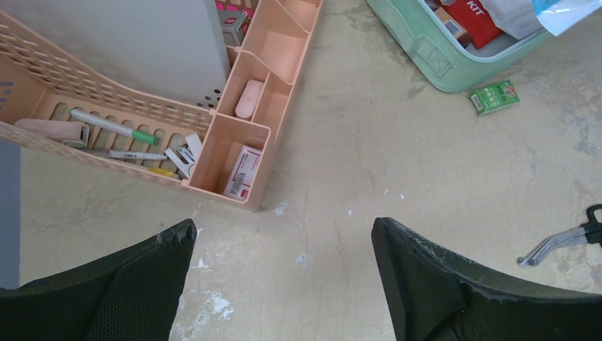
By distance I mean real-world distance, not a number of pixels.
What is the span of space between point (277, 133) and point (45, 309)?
31.4 centimetres

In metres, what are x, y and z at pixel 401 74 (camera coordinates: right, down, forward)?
(0.137, -0.142, 0.435)

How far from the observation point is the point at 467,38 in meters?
0.417

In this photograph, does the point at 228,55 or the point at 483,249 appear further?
the point at 483,249

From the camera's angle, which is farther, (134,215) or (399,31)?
(399,31)

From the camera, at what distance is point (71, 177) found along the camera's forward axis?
39.0cm

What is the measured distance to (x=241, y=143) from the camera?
397 mm

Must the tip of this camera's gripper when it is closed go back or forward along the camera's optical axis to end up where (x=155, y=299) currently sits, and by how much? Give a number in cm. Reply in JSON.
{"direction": "back", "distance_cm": 4.0}

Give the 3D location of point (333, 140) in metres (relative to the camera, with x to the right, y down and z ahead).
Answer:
(0.037, -0.044, 0.410)

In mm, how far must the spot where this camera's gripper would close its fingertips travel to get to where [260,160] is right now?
171

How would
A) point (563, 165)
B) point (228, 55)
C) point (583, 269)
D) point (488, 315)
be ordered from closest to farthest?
point (488, 315), point (228, 55), point (583, 269), point (563, 165)

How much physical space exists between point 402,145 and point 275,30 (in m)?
0.231

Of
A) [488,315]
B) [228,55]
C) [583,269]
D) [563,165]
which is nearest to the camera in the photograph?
[488,315]

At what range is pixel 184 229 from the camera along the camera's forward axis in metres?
0.135

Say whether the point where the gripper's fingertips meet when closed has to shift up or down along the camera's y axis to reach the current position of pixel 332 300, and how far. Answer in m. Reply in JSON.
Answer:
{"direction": "down", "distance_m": 0.126}

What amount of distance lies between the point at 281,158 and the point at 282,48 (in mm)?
149

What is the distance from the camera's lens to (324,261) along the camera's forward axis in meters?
0.374

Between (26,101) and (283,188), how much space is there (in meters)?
0.343

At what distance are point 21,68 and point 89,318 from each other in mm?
416

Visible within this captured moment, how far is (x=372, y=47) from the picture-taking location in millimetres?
444

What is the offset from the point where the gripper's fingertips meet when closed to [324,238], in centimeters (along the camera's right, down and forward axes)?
(3.2, 5.6, 23.2)

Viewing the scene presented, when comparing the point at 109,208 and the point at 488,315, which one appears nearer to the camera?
the point at 488,315

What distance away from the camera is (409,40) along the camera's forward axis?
1.339 ft

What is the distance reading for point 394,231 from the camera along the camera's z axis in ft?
0.431

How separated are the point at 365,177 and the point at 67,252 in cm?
38.3

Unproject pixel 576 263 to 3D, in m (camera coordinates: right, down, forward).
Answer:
(0.340, 0.113, 0.379)

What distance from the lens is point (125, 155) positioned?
0.386 meters
